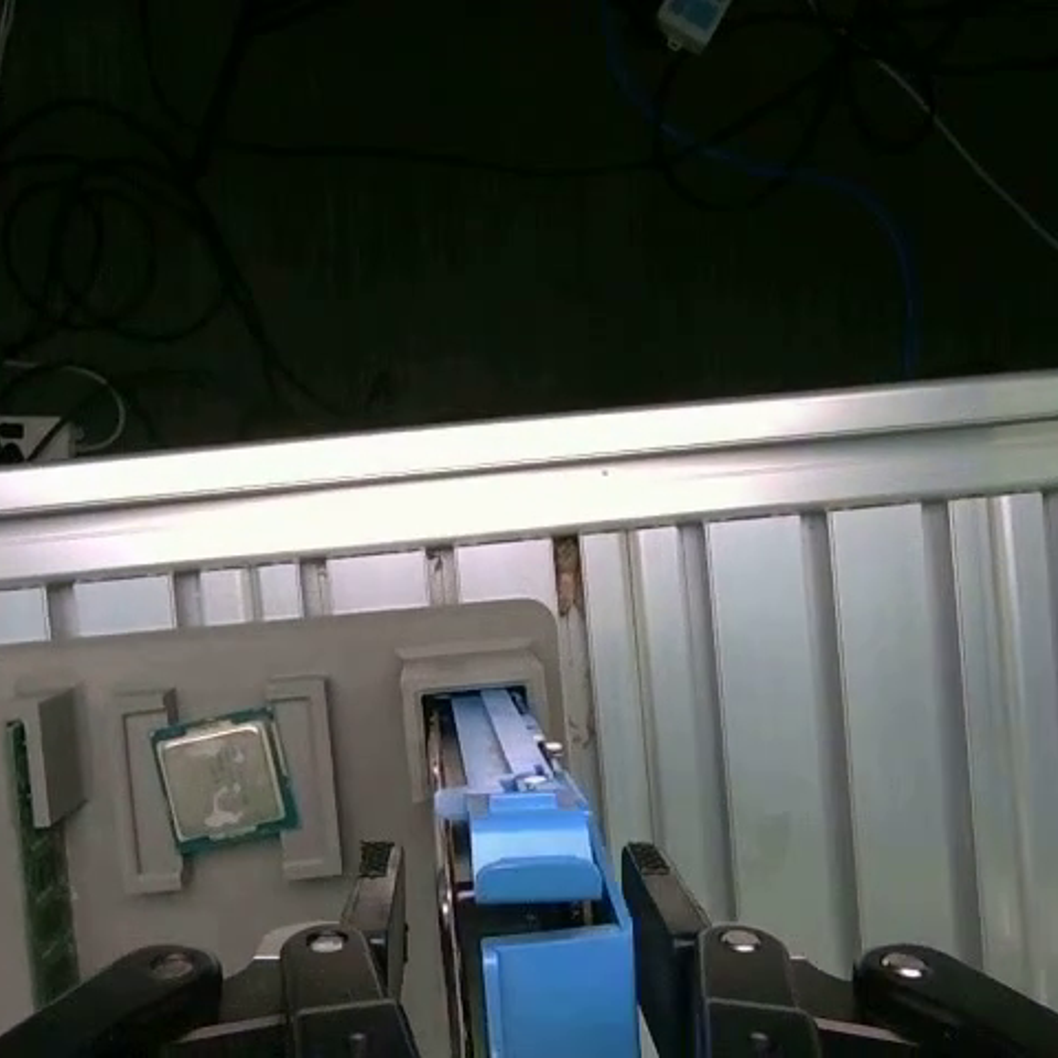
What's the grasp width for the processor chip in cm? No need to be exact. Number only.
3
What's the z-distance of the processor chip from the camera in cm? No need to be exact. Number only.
25
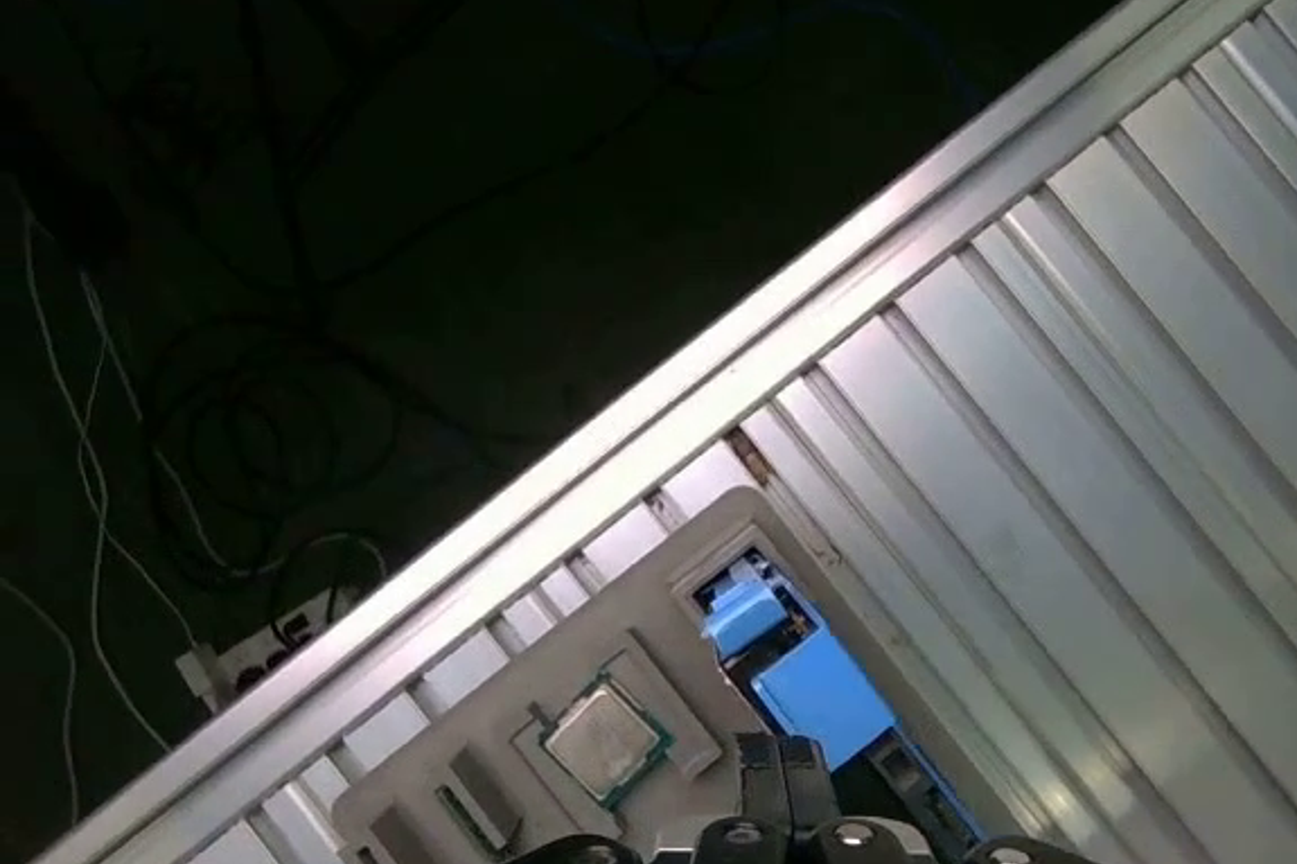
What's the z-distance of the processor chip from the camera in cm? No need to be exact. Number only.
33
